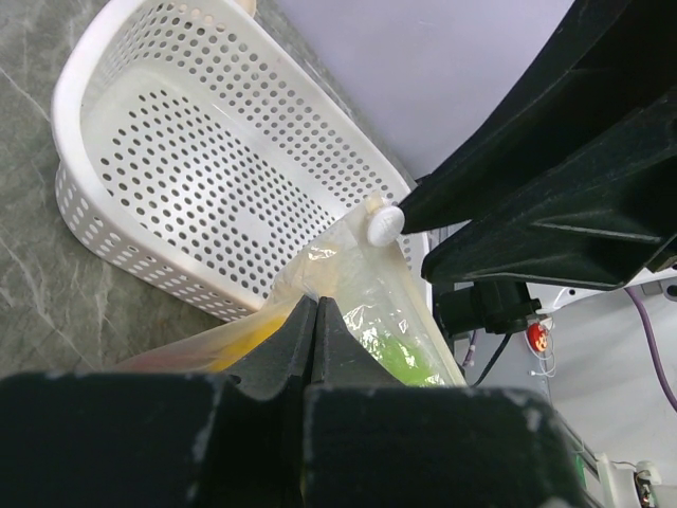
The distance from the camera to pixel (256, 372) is 3 inches.
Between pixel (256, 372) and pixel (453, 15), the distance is 25 inches.
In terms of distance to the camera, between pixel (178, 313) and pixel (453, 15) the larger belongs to pixel (453, 15).
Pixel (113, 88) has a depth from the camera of 12 inches.
